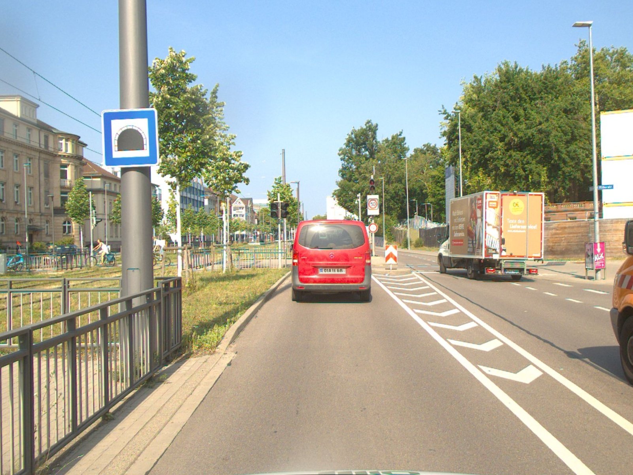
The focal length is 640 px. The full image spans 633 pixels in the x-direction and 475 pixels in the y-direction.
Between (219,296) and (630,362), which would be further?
(219,296)

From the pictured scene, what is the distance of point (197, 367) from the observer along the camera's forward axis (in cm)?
758

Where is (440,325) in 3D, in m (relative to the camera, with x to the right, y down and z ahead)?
(2.12, 1.43, 10.82)

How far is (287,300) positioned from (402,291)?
3749mm

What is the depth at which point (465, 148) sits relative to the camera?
58.3 m

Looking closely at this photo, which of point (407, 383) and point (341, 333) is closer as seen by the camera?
point (407, 383)

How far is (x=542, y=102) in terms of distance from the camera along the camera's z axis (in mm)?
55261

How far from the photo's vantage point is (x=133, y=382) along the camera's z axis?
21.6ft

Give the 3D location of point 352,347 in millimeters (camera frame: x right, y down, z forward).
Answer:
(498, 1452, 8811)

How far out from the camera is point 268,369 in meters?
7.38

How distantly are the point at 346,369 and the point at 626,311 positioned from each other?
3.13 meters

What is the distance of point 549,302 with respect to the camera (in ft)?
46.9

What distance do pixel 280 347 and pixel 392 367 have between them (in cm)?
201

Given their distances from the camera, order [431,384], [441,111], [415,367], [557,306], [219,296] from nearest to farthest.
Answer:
[431,384], [415,367], [557,306], [219,296], [441,111]

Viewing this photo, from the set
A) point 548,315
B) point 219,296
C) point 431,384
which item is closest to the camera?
point 431,384

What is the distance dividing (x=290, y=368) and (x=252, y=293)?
835 centimetres

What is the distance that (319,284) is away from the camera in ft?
46.3

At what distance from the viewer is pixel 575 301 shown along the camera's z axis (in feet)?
48.0

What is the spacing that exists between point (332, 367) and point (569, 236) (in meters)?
30.6

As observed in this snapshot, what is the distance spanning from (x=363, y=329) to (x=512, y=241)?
13032 millimetres

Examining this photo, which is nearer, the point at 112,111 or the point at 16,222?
the point at 112,111

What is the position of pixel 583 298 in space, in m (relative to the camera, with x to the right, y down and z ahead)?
(6.35, 1.38, 15.00)

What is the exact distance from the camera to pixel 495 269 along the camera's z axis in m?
21.8
